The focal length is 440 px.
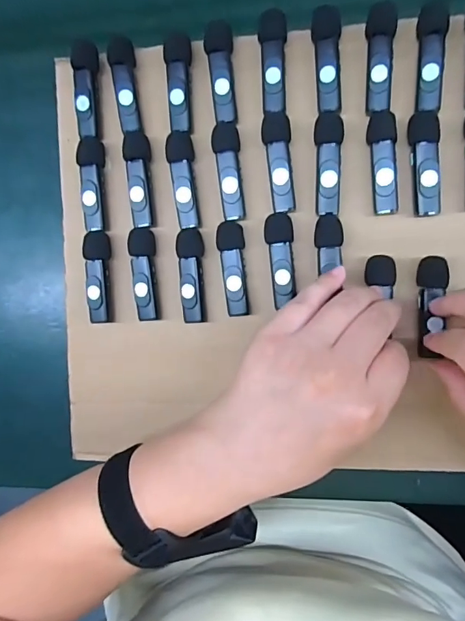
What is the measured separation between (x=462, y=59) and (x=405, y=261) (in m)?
0.13

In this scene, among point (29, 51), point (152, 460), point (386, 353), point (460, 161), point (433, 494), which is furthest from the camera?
point (29, 51)

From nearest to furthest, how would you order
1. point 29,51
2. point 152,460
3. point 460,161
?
point 152,460 → point 460,161 → point 29,51

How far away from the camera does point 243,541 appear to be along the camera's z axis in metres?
0.29

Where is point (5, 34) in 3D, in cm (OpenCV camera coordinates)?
(-18.5, -22.5, 36.0)

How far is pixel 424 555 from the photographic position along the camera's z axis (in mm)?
373

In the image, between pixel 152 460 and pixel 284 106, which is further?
pixel 284 106

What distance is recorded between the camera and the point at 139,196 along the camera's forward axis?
1.001 ft

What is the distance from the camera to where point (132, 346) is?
32.5cm

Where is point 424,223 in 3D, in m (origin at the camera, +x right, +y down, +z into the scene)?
(0.126, -0.057, 0.289)

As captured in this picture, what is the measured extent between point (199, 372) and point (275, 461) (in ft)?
0.33

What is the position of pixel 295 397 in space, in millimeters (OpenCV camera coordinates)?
(32, 44, 225)

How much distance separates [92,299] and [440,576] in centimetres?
35.8

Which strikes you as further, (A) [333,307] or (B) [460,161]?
(B) [460,161]

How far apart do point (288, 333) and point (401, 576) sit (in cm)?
24.6

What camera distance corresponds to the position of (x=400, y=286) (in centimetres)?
28.9

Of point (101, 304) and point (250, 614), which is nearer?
point (250, 614)

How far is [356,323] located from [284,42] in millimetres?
197

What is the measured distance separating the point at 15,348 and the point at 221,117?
252mm

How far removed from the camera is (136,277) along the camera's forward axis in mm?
308

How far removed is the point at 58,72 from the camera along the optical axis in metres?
0.32

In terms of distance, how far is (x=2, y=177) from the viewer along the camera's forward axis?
1.212 feet

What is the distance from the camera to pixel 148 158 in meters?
0.31
